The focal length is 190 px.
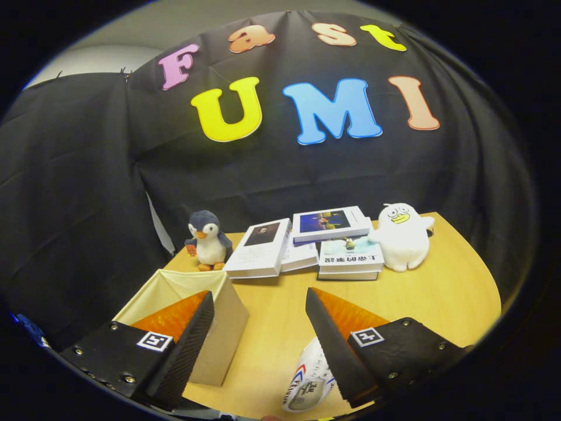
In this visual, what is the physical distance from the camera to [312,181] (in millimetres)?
773

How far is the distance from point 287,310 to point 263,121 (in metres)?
0.751

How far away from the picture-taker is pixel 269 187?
0.821 meters

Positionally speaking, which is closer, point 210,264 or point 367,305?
point 367,305

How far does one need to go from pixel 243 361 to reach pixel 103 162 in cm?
114.3

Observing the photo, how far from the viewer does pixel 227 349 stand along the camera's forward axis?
0.263m

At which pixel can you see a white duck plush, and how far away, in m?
(402, 235), 0.404 m

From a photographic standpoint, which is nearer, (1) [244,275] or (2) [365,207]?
(1) [244,275]

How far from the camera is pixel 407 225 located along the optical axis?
40.5 cm

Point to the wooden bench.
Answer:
[439,292]

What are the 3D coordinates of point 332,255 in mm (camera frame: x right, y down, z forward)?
(132, 126, 458)

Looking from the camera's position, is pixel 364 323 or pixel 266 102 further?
pixel 266 102

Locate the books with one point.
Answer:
(304, 251)

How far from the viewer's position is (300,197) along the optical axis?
812mm

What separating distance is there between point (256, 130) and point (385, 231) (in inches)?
25.04

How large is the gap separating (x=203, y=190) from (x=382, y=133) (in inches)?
33.89

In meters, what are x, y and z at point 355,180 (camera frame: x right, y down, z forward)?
(0.305, -0.138, 0.734)

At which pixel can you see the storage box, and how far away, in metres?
(222, 327), 0.265 metres

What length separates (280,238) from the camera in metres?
0.562

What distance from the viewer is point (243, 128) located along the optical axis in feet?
2.389

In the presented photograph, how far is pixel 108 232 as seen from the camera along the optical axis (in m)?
0.686

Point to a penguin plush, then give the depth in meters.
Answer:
(209, 240), 0.578 meters
